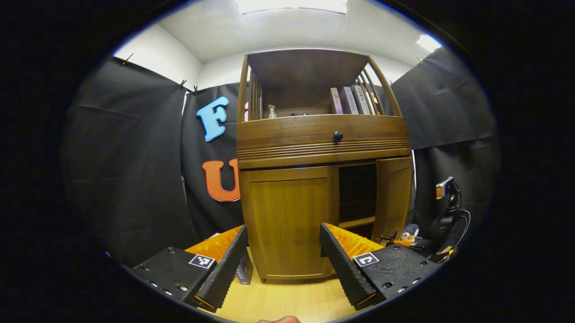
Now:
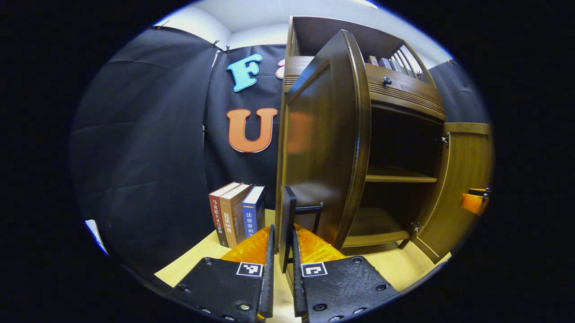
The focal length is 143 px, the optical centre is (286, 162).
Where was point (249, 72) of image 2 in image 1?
[217, 119]
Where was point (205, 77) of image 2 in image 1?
[177, 125]
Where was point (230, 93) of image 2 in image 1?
[202, 142]
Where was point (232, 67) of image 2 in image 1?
[201, 112]
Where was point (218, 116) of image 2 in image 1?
[194, 167]
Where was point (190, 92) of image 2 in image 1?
[165, 144]
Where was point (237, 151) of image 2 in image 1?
[217, 201]
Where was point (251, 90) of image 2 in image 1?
[221, 139]
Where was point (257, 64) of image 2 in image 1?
[224, 109]
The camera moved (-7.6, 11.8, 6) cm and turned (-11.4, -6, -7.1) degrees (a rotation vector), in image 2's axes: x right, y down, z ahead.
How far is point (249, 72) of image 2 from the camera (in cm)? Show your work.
Same point in image 1: (217, 119)
Lens distortion: too large to triangulate
Depth by eye ~ 70.7 cm
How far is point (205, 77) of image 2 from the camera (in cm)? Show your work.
Same point in image 1: (177, 125)
Lens distortion: too large to triangulate
Depth by eye ~ 62.9 cm
